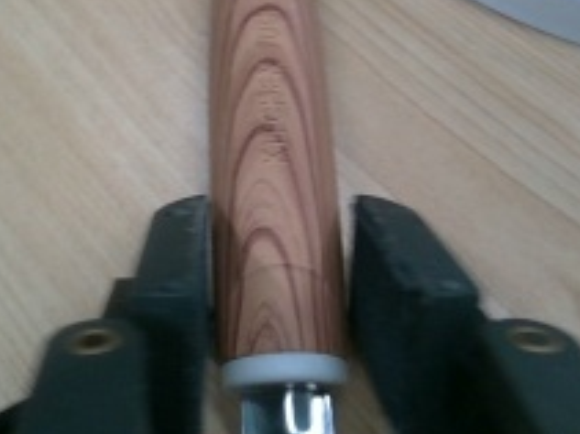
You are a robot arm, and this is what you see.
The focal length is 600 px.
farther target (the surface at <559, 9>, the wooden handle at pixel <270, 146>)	surface at <559, 9>
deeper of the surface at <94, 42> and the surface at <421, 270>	surface at <94, 42>
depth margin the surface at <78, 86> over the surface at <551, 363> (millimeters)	66
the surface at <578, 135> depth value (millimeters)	127
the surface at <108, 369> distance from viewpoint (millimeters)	62
